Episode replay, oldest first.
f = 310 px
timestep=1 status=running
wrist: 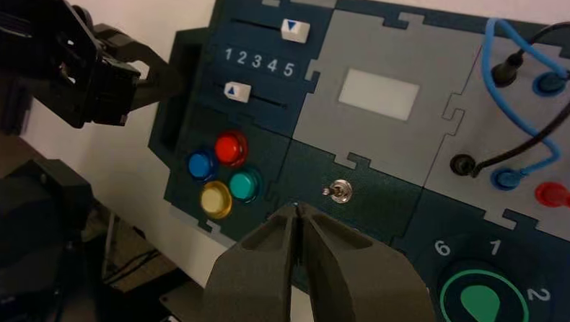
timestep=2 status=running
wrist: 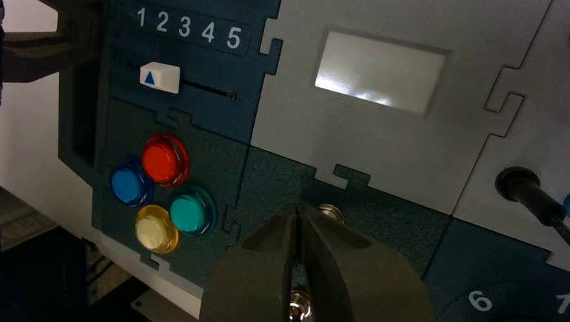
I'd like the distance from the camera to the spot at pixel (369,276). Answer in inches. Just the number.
2.9
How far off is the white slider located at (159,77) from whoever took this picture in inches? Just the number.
6.1
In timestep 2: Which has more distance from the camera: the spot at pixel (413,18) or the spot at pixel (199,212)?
spot at pixel (199,212)
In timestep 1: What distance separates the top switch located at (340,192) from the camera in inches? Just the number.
8.8
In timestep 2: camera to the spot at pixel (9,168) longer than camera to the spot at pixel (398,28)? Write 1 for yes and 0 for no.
1
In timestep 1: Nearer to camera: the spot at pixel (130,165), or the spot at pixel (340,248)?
spot at pixel (340,248)
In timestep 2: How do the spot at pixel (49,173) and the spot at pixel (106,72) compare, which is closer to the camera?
spot at pixel (106,72)
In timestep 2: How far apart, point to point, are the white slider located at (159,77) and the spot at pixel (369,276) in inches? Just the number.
5.4
